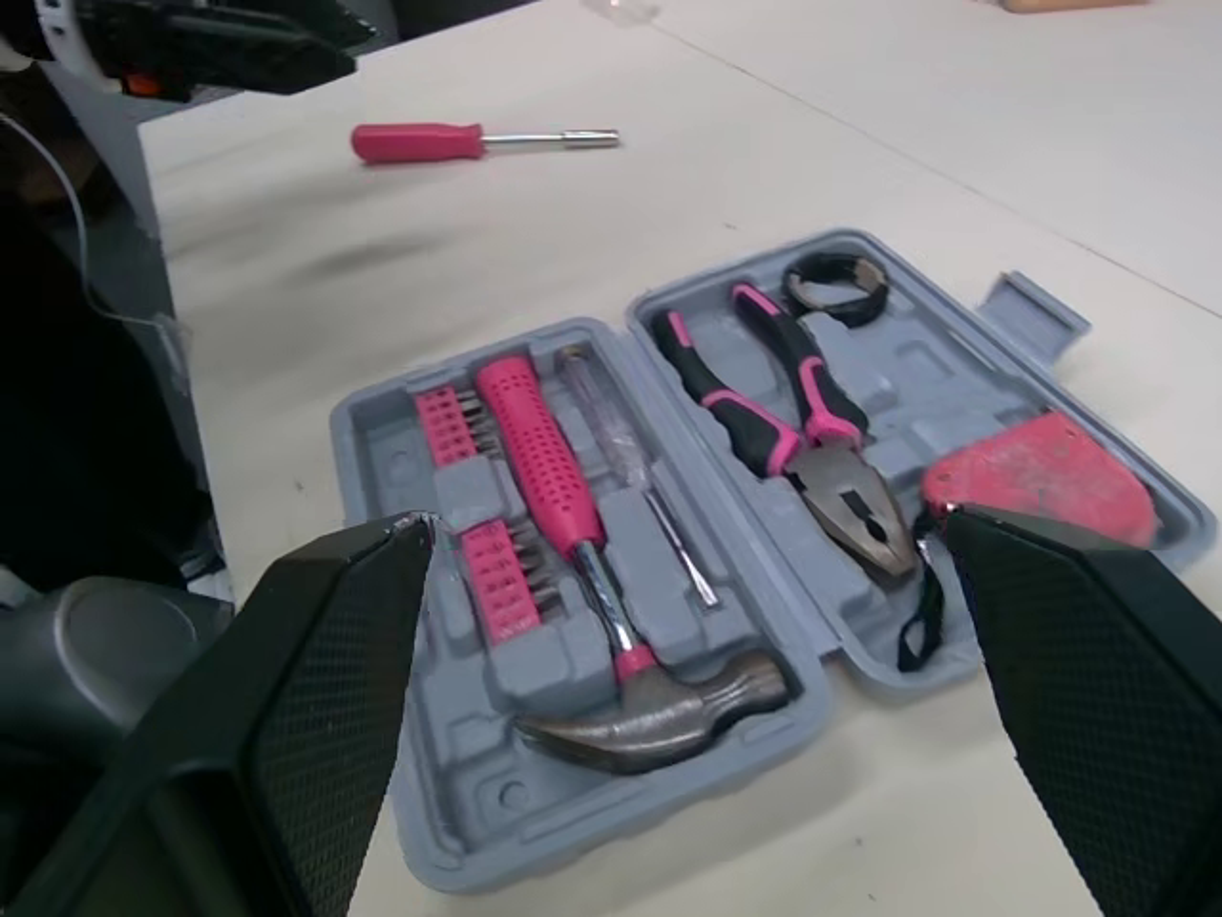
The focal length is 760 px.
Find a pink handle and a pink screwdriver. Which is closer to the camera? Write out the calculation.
Pink handle: pixel (554, 486), depth ≈ 26.5 cm
Pink screwdriver: pixel (375, 142), depth ≈ 48.4 cm
Compare the depths: 26.5 < 48.4
Answer: pink handle
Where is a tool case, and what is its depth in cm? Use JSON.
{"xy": [489, 810], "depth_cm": 20.5}
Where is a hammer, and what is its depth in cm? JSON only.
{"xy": [663, 721], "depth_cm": 20.7}
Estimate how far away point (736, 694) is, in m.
0.211
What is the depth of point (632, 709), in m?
0.211
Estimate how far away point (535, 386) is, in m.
0.306
